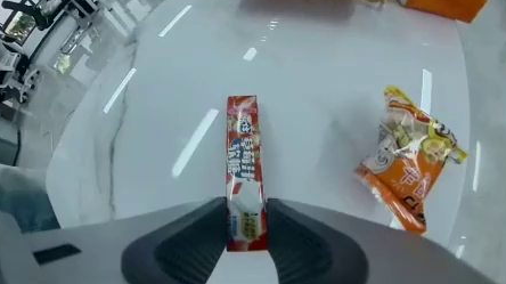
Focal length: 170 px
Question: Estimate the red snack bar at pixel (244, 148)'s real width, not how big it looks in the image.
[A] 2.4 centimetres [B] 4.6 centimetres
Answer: [A]

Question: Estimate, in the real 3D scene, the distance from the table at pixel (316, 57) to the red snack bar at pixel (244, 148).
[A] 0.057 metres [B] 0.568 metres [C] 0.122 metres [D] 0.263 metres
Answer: [C]

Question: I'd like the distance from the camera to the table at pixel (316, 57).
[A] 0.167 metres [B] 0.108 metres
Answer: [A]

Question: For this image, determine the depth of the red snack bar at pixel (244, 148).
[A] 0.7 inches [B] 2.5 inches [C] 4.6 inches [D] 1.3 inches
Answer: [C]

